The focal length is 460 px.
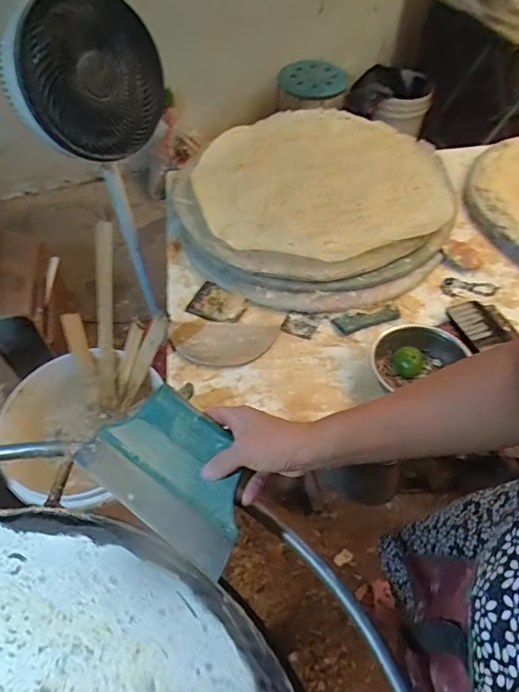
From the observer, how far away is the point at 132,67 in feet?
3.002

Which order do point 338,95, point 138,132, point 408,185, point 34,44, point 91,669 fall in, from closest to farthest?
point 91,669 < point 34,44 < point 138,132 < point 408,185 < point 338,95

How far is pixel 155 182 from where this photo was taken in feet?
7.265

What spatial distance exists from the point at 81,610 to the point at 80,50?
35.38 inches

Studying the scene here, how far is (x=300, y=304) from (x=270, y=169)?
416 millimetres

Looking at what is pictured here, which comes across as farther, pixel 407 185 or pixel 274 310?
pixel 407 185

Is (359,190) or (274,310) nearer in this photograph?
(274,310)

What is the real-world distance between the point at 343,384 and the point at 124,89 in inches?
28.30

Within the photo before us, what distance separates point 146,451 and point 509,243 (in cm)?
90.1

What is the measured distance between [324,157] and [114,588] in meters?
1.038

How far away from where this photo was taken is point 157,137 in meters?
2.160

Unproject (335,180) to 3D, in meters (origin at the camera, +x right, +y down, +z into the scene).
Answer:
(0.183, -0.397, 1.107)

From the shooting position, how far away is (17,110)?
2.707ft

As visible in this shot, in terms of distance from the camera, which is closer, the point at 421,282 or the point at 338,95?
the point at 421,282

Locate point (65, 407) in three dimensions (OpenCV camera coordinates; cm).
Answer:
(-36.7, 11.6, 87.4)

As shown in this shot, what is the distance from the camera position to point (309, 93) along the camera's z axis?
207.0 cm

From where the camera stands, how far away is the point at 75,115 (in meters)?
0.855

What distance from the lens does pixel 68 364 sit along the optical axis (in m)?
0.858

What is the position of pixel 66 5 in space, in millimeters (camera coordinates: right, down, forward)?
(-335, -592, 803)

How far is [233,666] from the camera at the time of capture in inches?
16.87

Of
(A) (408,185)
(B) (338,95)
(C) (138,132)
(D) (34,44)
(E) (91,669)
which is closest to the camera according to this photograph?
(E) (91,669)

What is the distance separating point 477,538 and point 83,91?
964 millimetres

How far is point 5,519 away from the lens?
0.512 metres
